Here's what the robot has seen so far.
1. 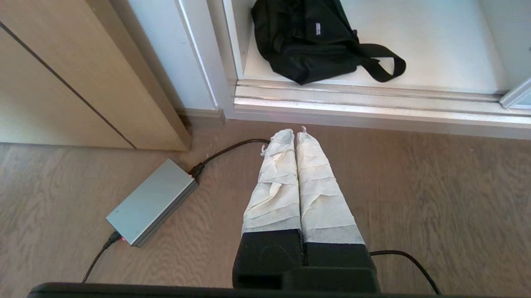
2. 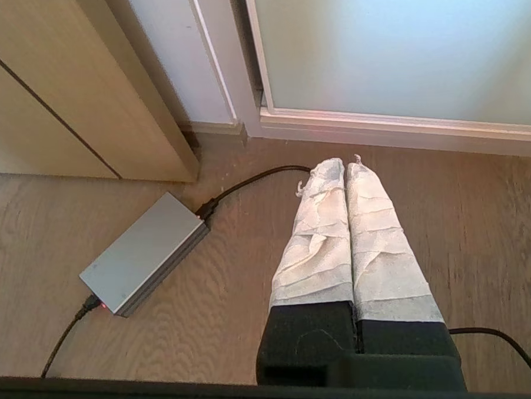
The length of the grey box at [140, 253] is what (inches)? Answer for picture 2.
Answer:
8.6 inches.
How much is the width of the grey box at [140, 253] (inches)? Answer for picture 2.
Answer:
4.4 inches.
